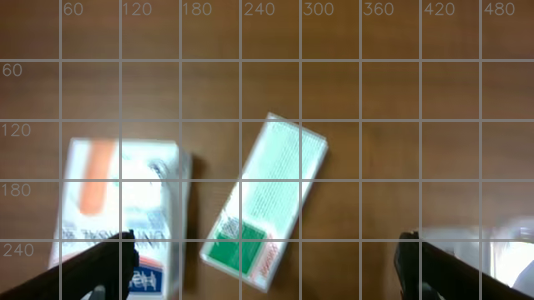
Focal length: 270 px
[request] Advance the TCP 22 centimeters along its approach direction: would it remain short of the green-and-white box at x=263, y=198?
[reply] No
